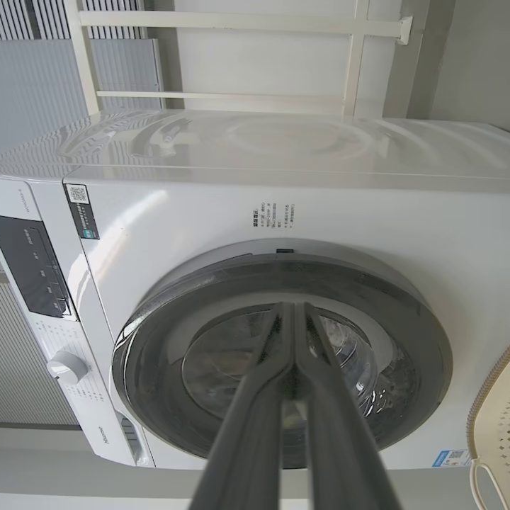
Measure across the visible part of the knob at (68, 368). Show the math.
Real span ~ 5.2 cm
Endpoints: (53, 355), (80, 379)
Apparent span = sqrt((80 - 53)**2 + (379 - 355)**2) = 36 px
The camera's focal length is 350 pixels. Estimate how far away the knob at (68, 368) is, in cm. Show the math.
Distance = focal length * real span / apparent span = 350 * 5.2 / 36 = 50.6 cm
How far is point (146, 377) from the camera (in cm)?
45.4
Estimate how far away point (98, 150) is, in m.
0.432
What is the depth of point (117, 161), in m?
0.400
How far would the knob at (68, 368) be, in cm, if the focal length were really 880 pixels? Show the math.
Distance = focal length * real span / apparent span = 880 * 5.2 / 36 = 127.1 cm
